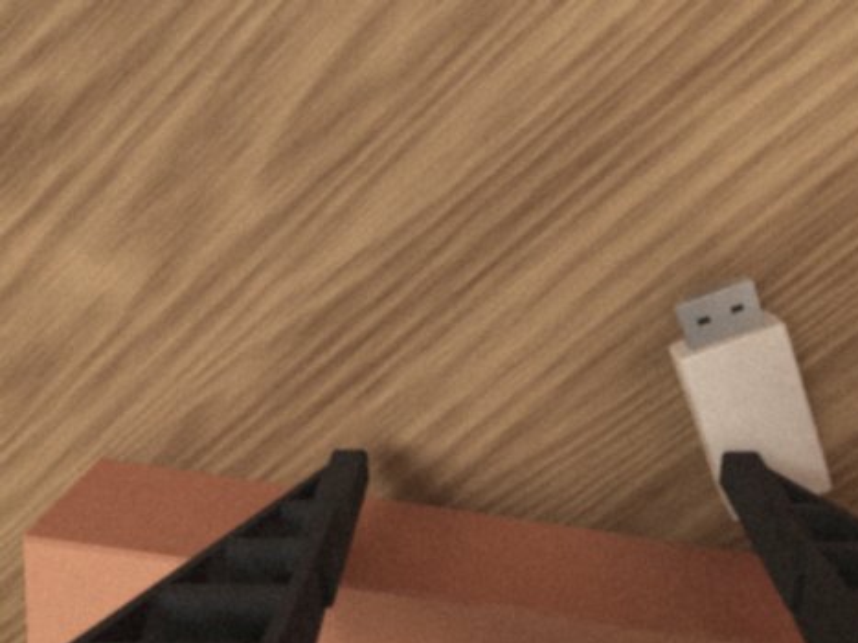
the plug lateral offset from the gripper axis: Right: 4 cm
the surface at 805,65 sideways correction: Right: 4 cm
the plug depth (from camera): 14 cm
